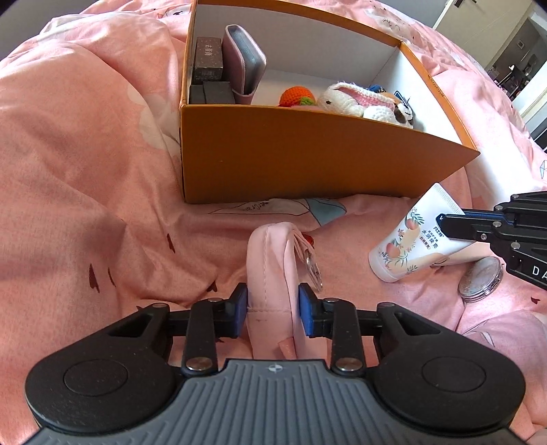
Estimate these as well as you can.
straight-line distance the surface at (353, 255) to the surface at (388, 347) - 17.3 cm
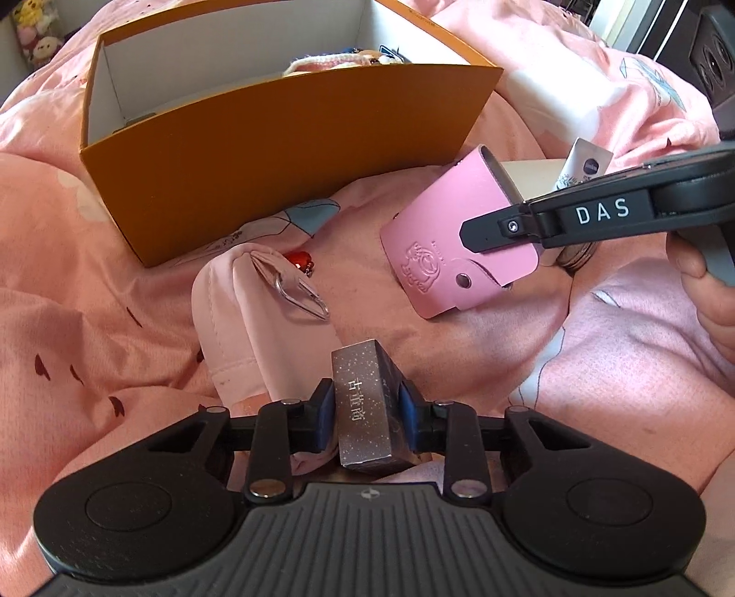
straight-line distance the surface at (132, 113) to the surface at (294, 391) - 35.3 cm
